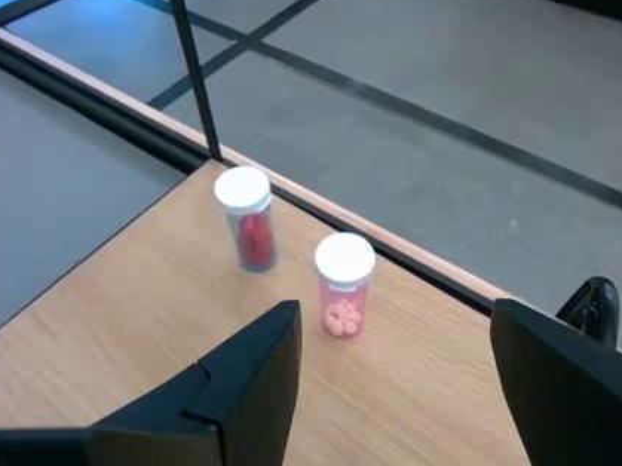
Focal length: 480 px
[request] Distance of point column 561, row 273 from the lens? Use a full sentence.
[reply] The image puts point column 561, row 273 at a depth of 1.29m.
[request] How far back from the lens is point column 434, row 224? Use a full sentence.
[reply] The distance between the lens and point column 434, row 224 is 1.41m.
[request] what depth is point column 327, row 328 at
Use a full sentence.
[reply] The depth of point column 327, row 328 is 0.25m.
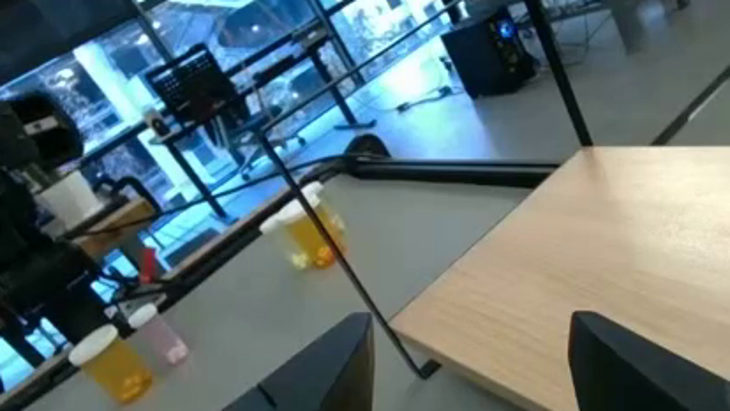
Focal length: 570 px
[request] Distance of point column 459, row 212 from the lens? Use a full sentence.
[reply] The image puts point column 459, row 212 at a depth of 0.47m.
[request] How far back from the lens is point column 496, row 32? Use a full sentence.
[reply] The distance between the lens and point column 496, row 32 is 3.07m.
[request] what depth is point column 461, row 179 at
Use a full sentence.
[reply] The depth of point column 461, row 179 is 0.60m.
